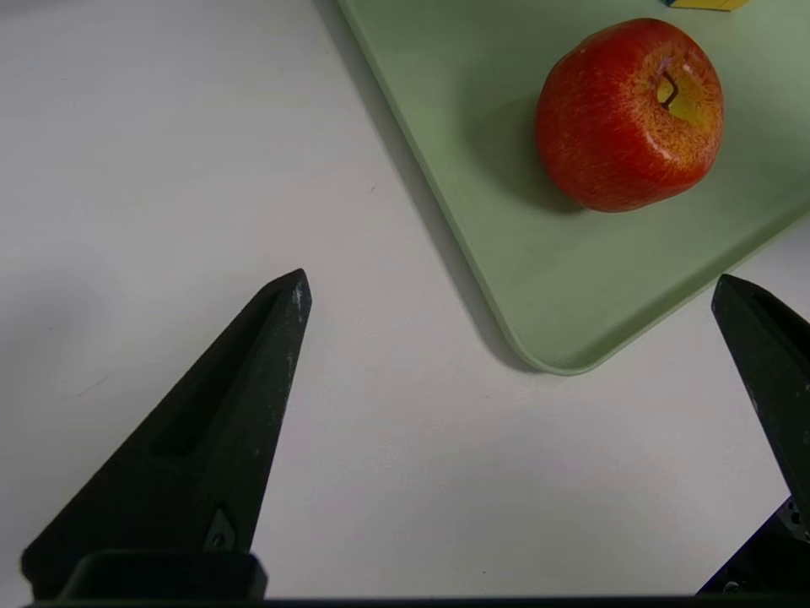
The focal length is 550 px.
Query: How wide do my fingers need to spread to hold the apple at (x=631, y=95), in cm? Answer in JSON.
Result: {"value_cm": 8}
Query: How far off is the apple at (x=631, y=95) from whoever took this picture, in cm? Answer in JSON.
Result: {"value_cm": 21}
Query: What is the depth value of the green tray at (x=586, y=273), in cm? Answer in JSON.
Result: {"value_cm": 27}
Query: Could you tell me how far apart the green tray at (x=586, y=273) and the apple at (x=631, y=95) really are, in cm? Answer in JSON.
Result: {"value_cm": 9}
